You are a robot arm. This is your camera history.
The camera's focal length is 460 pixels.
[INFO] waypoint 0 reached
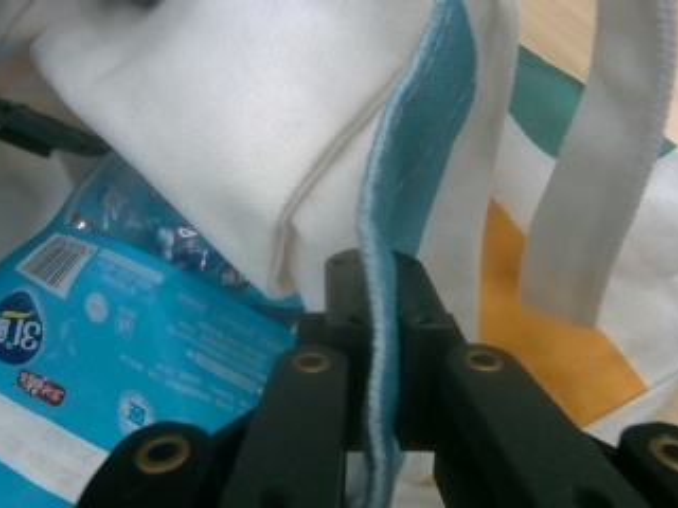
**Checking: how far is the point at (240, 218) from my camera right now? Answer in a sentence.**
The image puts the point at (240, 218) at a depth of 14.5 centimetres.

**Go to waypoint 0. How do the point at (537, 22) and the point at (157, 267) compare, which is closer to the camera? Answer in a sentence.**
From the camera's viewpoint, the closer of the point at (537, 22) and the point at (157, 267) is the point at (157, 267).

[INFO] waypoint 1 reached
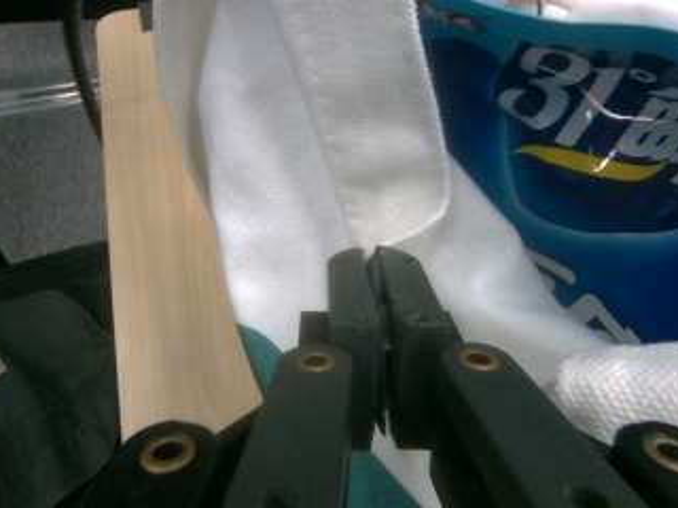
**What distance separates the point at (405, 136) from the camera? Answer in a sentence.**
The point at (405, 136) has a depth from the camera of 14.2 centimetres.

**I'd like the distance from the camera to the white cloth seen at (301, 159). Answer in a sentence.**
The estimated depth of the white cloth seen at (301, 159) from the camera is 15.4 centimetres.

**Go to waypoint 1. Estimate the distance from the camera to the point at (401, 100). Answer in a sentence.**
The distance from the camera to the point at (401, 100) is 13.5 centimetres.

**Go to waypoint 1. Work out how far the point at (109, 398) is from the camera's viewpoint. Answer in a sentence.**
The point at (109, 398) has a depth from the camera of 28.9 centimetres.

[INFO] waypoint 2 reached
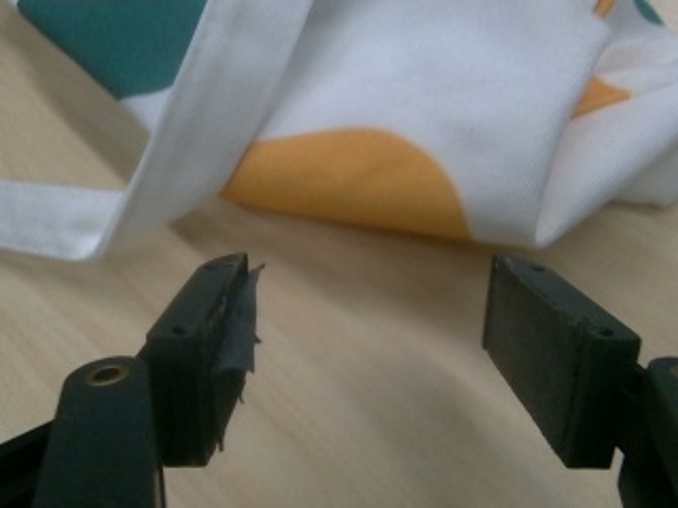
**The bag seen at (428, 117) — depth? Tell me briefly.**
The bag seen at (428, 117) sits 13.8 centimetres from the camera.

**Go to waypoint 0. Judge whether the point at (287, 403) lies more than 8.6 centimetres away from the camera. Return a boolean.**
false

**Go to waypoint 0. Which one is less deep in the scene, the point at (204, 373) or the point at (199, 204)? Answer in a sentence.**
Comparing how far the point at (204, 373) and the point at (199, 204) are from the camera, the nearer is the point at (199, 204).

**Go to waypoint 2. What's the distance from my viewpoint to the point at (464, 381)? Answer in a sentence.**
Seen from the camera, the point at (464, 381) lies at a depth of 13.8 centimetres.

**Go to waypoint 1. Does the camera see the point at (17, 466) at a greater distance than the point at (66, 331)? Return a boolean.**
false

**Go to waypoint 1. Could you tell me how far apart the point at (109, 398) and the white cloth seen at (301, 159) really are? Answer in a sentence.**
The estimated distance from the white cloth seen at (301, 159) to the point at (109, 398) is 22.7 centimetres.

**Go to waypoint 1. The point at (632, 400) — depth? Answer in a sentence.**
The camera is separated from the point at (632, 400) by 8.0 centimetres.

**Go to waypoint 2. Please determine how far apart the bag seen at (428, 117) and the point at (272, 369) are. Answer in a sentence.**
The distance separating the bag seen at (428, 117) and the point at (272, 369) is roughly 9.0 centimetres.

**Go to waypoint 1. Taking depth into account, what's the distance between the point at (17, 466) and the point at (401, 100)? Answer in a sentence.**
The direct distance between the point at (17, 466) and the point at (401, 100) works out to 28.7 centimetres.

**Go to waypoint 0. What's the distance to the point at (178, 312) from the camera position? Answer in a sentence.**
Seen from the camera, the point at (178, 312) lies at a depth of 18.6 centimetres.

